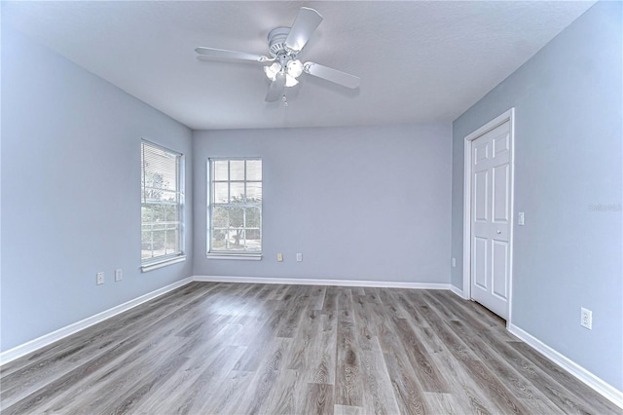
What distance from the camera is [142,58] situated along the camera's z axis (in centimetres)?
246

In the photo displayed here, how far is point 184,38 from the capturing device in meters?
2.16

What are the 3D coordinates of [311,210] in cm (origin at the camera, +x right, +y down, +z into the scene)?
(1, 5, 437)

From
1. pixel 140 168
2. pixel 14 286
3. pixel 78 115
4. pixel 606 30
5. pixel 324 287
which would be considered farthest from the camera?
pixel 324 287

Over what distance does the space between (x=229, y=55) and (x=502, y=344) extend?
3.13 meters

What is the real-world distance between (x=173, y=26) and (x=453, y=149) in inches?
148

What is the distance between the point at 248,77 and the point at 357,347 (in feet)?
8.80

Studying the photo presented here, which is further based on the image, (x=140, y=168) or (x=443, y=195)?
(x=443, y=195)

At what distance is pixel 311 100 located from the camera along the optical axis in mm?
3334

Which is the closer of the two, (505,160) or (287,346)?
(287,346)

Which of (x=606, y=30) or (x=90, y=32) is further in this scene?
(x=90, y=32)

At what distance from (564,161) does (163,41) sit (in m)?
3.19

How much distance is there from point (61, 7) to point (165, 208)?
2.55m

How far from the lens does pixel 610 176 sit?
170 centimetres

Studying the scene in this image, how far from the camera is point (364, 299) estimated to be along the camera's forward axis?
359cm

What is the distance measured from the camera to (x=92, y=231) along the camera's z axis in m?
2.74

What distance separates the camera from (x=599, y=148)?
1.78m

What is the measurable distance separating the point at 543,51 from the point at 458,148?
170 centimetres

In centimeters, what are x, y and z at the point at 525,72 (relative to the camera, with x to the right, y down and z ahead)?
(191, -120, 248)

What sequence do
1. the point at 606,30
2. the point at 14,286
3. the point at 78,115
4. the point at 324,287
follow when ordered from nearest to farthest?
the point at 606,30
the point at 14,286
the point at 78,115
the point at 324,287

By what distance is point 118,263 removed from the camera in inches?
120

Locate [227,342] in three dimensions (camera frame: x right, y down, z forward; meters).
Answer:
(-0.71, 1.14, 2.35)

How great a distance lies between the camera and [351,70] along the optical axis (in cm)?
261
